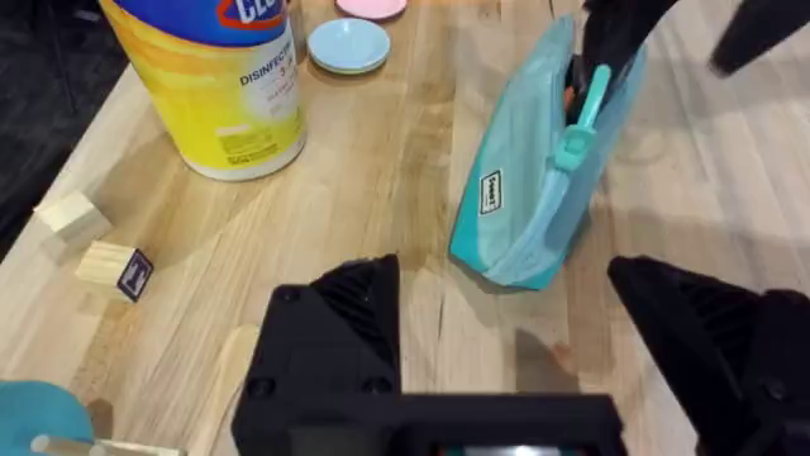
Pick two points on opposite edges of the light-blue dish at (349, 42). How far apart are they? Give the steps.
Real size: about 7.9 cm
Edge pixels: (309, 45), (390, 45)
Size in pixels = 390 - 309 = 81 px
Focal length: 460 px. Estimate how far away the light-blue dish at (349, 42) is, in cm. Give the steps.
Depth = focal length * real size / size in pixels = 460 * 7.9 / 81 = 44.9 cm
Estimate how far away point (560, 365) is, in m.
0.31
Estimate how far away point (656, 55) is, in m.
0.49
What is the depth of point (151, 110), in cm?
41.1
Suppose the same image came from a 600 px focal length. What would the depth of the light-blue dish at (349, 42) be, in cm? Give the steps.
Depth = focal length * real size / size in pixels = 600 * 7.9 / 81 = 58.5 cm
